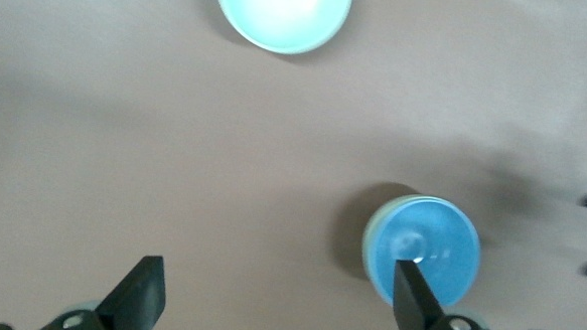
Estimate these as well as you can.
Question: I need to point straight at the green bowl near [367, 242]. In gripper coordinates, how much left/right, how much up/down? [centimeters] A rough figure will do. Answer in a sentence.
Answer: Aligning the claw with the green bowl near [367, 242] in the gripper's frame takes 8 cm to the right and 10 cm down.

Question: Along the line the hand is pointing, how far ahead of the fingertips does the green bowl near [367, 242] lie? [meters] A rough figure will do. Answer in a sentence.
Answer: The axial distance from the jaws to the green bowl near [367, 242] is 0.30 m.

